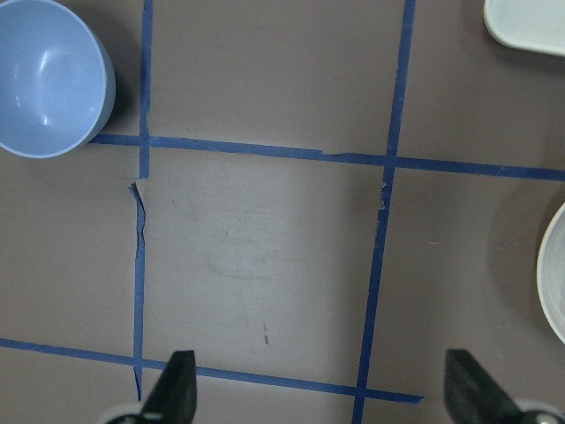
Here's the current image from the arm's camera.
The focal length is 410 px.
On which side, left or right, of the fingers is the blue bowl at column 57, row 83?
left
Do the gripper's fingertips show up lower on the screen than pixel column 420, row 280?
yes
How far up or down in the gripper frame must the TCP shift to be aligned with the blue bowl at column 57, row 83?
157 mm up
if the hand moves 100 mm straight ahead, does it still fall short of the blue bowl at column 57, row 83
yes
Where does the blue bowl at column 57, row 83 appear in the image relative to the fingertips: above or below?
above
